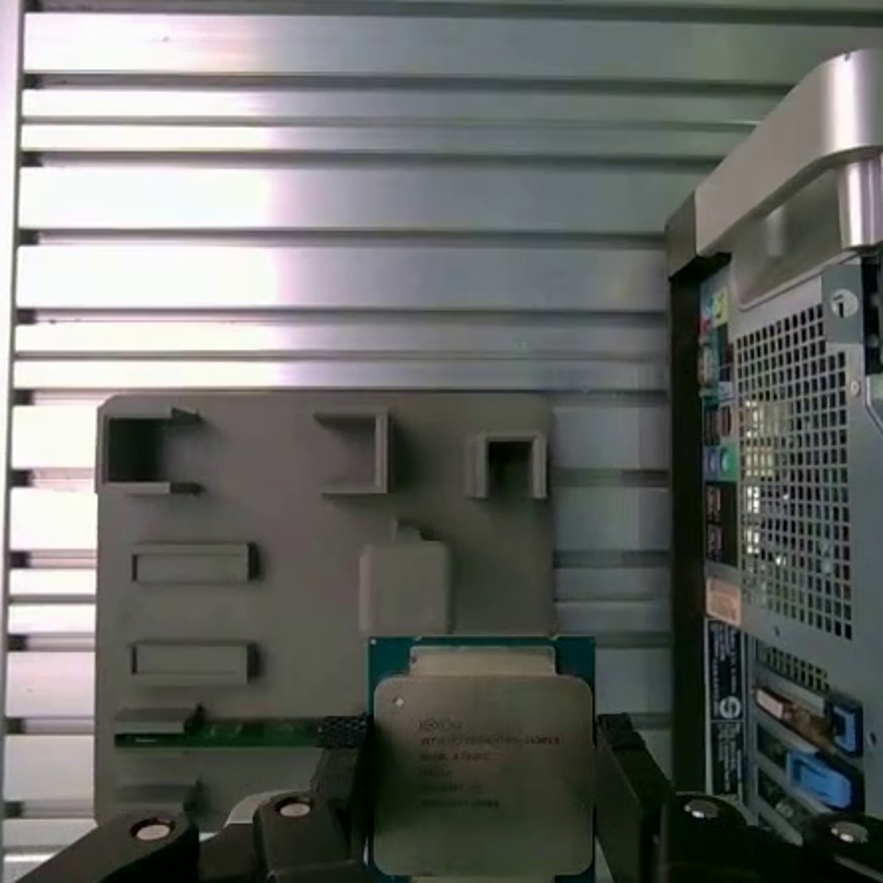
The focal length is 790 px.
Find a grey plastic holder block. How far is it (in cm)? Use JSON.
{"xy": [315, 524], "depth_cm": 38.0}
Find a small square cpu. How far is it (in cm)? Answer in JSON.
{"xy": [484, 748], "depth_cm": 15.0}
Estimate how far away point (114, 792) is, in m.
0.368
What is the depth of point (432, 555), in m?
0.242
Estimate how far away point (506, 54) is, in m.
0.401
